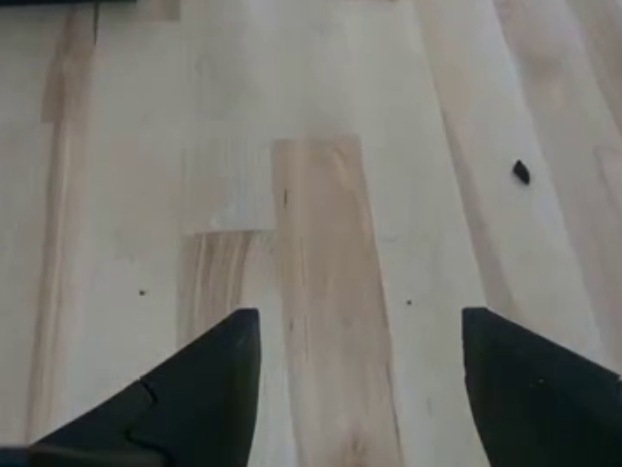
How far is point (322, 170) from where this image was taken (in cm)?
26.8

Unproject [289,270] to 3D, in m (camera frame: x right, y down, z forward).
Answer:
(-0.009, 0.016, 0.246)

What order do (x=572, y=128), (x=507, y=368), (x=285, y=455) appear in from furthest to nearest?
(x=572, y=128) → (x=285, y=455) → (x=507, y=368)

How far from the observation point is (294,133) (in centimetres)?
27.7

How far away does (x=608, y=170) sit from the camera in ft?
0.906

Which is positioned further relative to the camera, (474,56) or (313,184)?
(474,56)

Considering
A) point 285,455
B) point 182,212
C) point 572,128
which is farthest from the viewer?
point 572,128

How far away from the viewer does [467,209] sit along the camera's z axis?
0.862 ft

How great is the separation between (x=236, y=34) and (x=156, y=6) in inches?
1.92

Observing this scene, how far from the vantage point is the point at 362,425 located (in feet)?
0.719

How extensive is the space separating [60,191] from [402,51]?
0.187m

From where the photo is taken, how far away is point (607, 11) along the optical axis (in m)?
0.325

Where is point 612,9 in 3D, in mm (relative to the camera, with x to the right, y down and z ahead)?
(175, -130, 326)

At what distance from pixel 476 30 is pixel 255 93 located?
0.423 feet

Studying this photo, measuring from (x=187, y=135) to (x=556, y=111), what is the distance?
0.187 meters

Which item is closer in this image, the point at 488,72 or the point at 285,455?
the point at 285,455

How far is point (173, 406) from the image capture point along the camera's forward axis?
6.7cm

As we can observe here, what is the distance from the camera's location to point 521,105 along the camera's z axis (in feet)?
0.955

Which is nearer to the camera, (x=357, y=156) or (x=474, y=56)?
(x=357, y=156)

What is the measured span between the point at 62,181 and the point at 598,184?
25.3cm

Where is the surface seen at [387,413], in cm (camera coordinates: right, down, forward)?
(3.0, 7.0, 22.1)

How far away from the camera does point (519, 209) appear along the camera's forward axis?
26.4 cm
